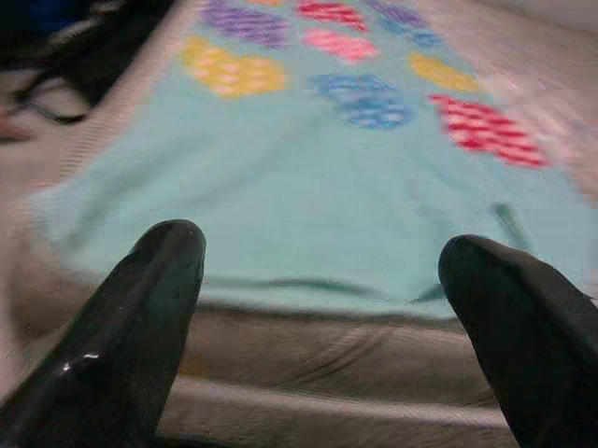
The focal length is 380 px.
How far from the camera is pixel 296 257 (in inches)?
9.95

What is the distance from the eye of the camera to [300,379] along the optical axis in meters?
0.245

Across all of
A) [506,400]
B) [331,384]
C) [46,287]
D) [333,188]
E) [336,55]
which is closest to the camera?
[506,400]

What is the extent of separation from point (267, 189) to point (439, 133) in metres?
0.254

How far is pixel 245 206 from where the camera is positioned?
10.83 inches

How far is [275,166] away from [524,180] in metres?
0.287

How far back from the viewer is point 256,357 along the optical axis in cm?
23.3

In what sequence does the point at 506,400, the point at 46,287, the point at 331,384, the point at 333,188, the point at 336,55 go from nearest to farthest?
the point at 506,400 < the point at 46,287 < the point at 331,384 < the point at 333,188 < the point at 336,55

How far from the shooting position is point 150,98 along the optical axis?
356mm

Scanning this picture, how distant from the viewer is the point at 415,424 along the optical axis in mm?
275

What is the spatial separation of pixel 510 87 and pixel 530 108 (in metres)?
0.085

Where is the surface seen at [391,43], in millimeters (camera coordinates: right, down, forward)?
(157, -316, 670)

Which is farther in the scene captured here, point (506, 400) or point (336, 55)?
point (336, 55)

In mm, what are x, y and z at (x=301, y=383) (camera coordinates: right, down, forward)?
(-1, 107, 247)

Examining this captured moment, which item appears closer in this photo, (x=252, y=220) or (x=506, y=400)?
(x=506, y=400)

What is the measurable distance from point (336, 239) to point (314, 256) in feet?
0.088

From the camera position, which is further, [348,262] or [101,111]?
[101,111]

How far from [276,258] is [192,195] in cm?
7.8

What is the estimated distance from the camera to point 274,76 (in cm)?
44.6

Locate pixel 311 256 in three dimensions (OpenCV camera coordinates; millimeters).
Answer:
(6, 24, 257)

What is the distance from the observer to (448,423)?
275mm

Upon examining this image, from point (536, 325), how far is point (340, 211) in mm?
236

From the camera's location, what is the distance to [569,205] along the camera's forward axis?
1.321 ft
